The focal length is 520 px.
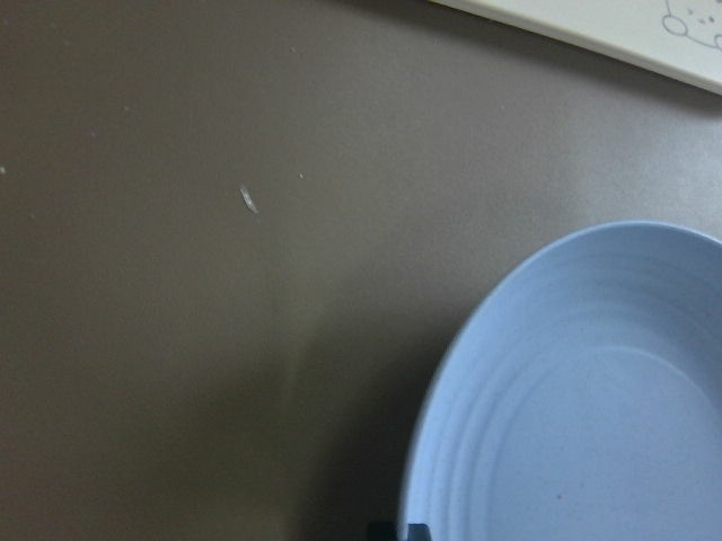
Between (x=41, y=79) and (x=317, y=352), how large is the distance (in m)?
0.13

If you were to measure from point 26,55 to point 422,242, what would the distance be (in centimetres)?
15.4

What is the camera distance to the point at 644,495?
0.20 meters

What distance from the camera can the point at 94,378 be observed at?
16.2 cm

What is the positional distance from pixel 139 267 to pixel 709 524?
24.3 cm

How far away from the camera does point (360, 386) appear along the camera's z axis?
19.2cm

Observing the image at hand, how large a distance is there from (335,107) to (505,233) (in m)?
0.09

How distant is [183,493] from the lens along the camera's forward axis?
0.540 ft

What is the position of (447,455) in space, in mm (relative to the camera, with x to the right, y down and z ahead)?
(28, 60, 171)

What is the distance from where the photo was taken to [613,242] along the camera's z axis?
0.19 meters

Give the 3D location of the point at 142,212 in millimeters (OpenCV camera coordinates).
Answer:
(-74, -21, 177)

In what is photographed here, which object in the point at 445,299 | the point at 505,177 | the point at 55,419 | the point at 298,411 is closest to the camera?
the point at 55,419

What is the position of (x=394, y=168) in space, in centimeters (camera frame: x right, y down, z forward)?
(1.3, -4.3, 21.5)

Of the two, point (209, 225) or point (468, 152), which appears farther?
point (468, 152)

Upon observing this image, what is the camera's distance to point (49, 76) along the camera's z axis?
17.5 cm

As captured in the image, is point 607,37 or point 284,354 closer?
point 284,354

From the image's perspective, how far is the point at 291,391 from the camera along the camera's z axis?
0.599ft

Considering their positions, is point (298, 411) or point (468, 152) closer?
point (298, 411)

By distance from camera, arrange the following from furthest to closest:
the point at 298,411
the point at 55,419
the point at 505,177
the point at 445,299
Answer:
the point at 505,177, the point at 445,299, the point at 298,411, the point at 55,419

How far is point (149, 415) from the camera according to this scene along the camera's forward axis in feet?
0.54

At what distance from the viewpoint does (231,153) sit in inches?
7.56

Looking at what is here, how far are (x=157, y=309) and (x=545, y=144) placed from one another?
0.19m

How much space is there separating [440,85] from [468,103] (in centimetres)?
1.5
